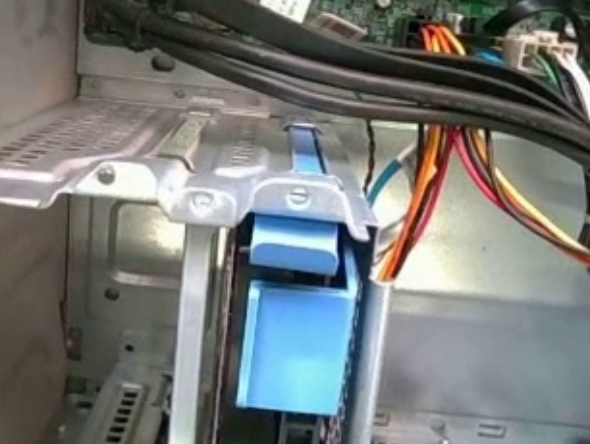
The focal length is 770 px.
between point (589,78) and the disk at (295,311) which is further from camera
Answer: point (589,78)
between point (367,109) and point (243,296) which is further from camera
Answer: point (367,109)
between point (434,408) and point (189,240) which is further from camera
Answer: point (434,408)
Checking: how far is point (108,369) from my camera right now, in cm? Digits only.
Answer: 31.7
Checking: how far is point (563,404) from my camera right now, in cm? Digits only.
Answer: 33.4
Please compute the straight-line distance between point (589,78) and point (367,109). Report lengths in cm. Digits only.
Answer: 8.7
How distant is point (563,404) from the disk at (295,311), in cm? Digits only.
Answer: 22.5
